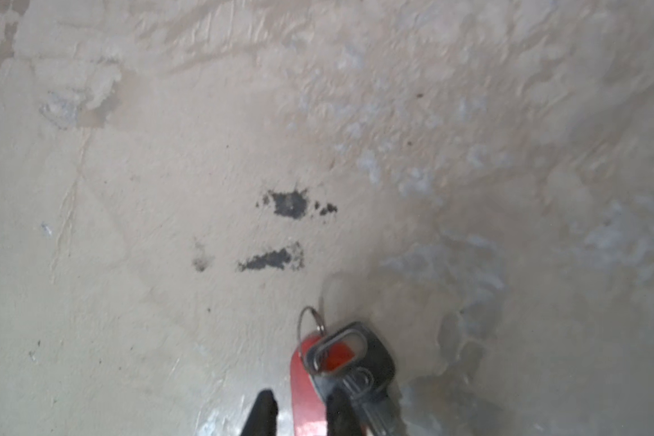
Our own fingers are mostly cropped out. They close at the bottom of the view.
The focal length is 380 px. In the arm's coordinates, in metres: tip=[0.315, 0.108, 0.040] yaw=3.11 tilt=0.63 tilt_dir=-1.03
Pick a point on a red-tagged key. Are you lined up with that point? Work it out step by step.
Red-tagged key: pixel (308, 408)
Spot straight below the gripper: (320, 390)
Error right in the image ≈ -0.005 m
Error up in the image ≈ -0.007 m
Image right, in the arm's axes = (cos(yaw), sin(yaw)) = (cos(3.11), sin(3.11)) = (-1.000, 0.032)
Image up, in the arm's axes = (-sin(yaw), cos(yaw)) = (-0.032, -1.000)
Move = error right × image right + error up × image up = -0.005 × (-1.000, 0.032) + (-0.007) × (-0.032, -1.000) = (0.005, 0.007) m
Target = tip + move = (0.315, 0.108) + (0.005, 0.007) = (0.320, 0.115) m
Distance to move = √(0.005² + 0.007²) = 0.009 m
Lined up (within 0.02 m)? 0.009 < 0.02, so yes
